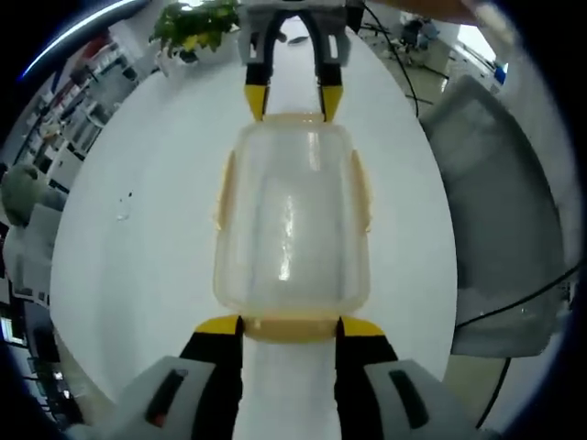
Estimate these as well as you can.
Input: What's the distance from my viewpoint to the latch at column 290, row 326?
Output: 107 millimeters.
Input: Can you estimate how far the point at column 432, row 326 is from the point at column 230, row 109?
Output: 520 millimeters.
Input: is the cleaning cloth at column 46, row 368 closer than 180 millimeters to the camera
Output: I can't spot any cleaning cloth.
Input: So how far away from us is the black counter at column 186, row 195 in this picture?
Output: I can't tell, because I don't see any black counter.
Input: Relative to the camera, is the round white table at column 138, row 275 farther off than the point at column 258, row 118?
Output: Yes.
